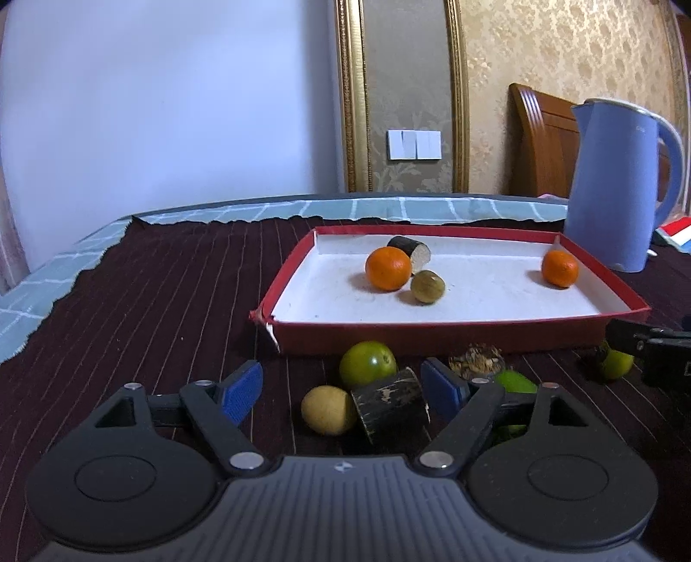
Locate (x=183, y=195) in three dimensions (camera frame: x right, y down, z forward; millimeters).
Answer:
(-495, -287, 899)

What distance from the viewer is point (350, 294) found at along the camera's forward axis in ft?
0.991

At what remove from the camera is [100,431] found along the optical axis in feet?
0.191

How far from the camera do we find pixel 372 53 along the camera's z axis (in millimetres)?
747

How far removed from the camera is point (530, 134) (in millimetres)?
898

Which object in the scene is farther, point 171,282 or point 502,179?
point 502,179

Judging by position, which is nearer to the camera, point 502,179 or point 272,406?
point 272,406

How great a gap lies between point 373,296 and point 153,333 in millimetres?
208

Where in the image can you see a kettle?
(613, 190)

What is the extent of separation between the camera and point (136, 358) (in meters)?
0.228

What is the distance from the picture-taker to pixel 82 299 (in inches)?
12.56

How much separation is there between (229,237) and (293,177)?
55.9cm

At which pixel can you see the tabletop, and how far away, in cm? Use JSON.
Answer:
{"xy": [164, 281], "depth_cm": 35.3}

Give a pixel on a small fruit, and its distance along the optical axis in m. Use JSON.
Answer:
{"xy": [428, 286], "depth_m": 0.272}

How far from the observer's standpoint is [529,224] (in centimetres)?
45.5

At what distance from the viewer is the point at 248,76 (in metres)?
0.785

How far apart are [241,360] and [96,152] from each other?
1021 mm

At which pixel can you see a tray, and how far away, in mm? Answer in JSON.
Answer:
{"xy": [454, 331], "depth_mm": 199}

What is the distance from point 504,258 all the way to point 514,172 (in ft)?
2.960

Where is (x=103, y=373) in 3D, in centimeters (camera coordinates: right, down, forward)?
(-19.8, 7.1, 20.8)

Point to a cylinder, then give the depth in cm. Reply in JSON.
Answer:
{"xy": [413, 253], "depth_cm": 31.3}

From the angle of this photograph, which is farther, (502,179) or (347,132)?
(502,179)
